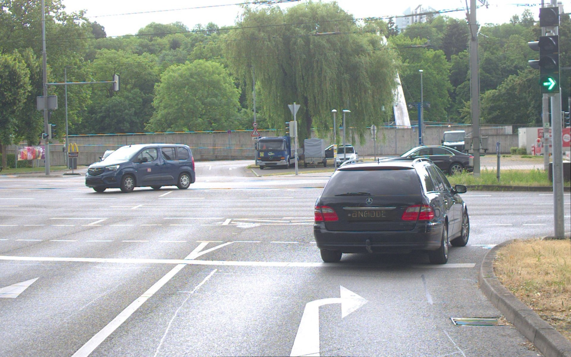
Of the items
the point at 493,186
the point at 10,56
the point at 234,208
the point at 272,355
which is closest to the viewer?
the point at 272,355

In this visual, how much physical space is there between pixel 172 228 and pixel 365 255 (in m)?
9.17

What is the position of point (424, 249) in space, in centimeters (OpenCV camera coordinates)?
(184, 97, 1330)

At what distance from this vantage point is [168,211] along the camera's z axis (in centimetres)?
2732

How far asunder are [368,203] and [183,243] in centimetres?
555

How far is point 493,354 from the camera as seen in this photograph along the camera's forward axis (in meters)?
8.24

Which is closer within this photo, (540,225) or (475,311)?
(475,311)

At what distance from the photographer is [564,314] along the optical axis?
979cm

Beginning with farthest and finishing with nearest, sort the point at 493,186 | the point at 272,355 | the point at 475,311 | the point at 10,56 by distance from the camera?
the point at 10,56 → the point at 493,186 → the point at 475,311 → the point at 272,355

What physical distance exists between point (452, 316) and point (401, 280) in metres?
2.86

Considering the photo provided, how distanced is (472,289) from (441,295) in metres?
0.76

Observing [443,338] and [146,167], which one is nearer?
[443,338]

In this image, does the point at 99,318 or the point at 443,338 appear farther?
the point at 99,318

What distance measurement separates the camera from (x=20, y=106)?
240 ft

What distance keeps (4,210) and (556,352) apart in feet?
76.8

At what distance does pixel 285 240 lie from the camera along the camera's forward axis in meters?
18.7

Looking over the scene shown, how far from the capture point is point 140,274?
13.7 meters

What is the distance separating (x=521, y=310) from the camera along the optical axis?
31.2ft

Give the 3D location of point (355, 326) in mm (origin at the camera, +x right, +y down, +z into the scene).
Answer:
(667, 1403, 9505)

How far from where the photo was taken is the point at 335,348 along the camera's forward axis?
839 centimetres

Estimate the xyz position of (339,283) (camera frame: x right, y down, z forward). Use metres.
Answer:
(0.69, 1.33, 12.57)

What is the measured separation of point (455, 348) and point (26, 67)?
224ft

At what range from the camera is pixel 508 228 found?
810 inches
